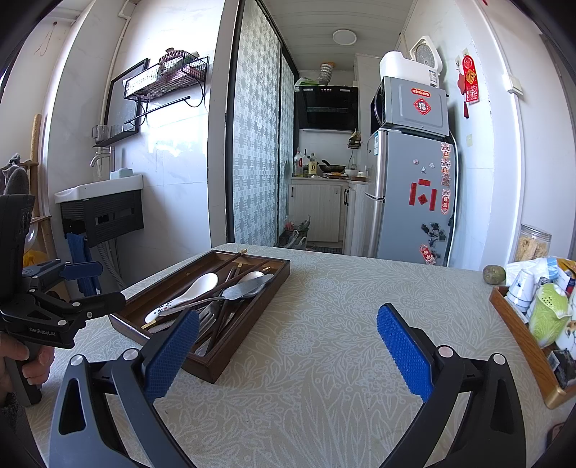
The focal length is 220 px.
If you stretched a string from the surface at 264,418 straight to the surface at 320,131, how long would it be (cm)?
281.1 centimeters.
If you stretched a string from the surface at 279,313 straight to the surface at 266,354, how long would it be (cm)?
8.2 centimeters.
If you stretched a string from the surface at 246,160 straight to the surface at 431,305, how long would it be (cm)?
116.0 centimeters.
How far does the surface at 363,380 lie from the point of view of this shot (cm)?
18.2 centimeters.
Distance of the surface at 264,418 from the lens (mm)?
143 millimeters.
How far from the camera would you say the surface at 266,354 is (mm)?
224 millimeters.
